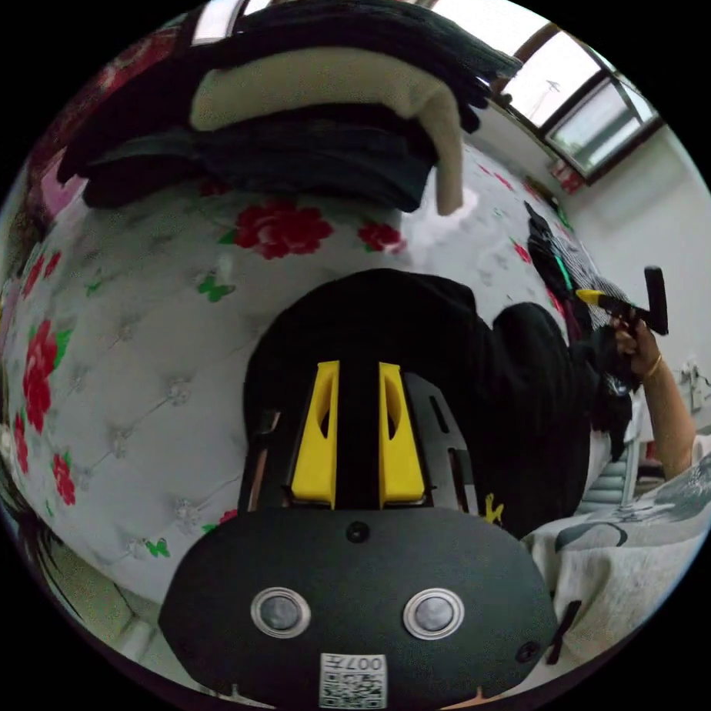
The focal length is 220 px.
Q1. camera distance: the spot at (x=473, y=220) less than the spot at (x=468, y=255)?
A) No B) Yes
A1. A

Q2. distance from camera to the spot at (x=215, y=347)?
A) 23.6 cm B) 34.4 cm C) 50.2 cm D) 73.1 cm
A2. A

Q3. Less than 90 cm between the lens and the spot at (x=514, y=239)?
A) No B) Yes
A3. B

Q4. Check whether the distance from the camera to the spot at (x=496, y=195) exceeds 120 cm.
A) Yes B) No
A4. B

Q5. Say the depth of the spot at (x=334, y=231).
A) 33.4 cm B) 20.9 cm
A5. A

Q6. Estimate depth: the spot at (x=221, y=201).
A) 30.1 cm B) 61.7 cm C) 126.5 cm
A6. A

